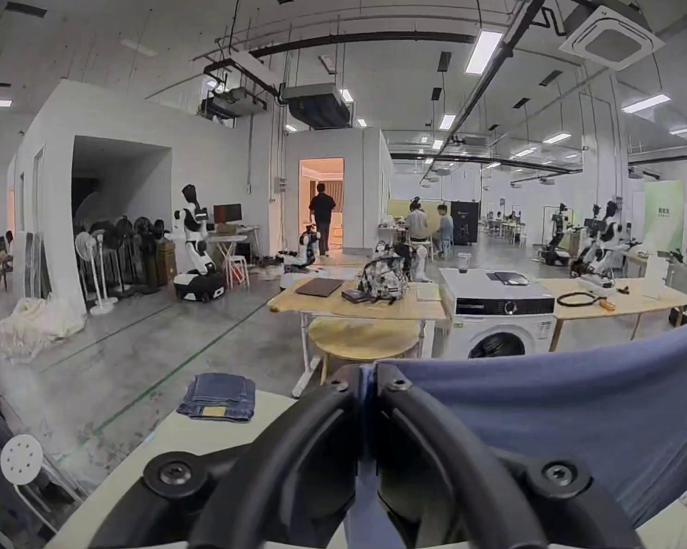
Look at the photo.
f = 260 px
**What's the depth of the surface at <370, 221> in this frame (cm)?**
602.7 centimeters

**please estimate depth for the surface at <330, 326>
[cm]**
184.1 centimeters

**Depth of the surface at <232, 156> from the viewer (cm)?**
518.2 centimeters

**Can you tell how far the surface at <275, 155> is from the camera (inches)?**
220.2 inches

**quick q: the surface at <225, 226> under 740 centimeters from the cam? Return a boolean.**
true

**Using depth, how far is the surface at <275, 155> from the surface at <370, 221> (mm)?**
2716 millimeters

